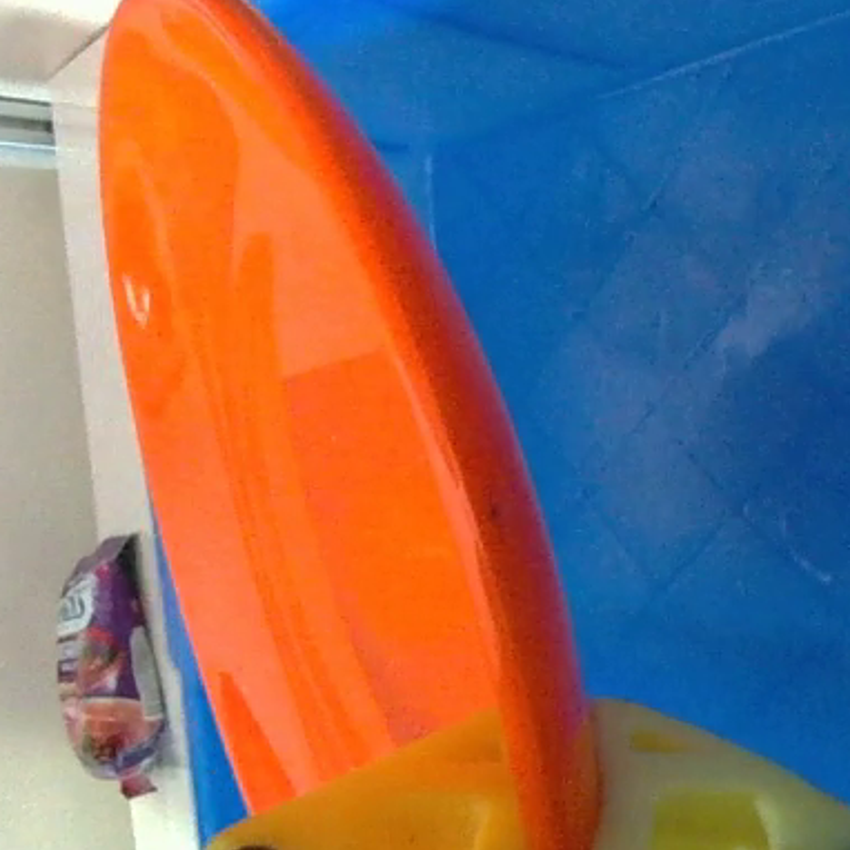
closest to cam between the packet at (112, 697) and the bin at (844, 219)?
The bin is closest.
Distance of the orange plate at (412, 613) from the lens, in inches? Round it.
Approximately 5 in.
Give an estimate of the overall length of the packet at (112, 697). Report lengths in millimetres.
Estimated 153 mm.
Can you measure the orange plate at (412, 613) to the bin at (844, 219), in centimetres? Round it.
Best guess: 12 cm.
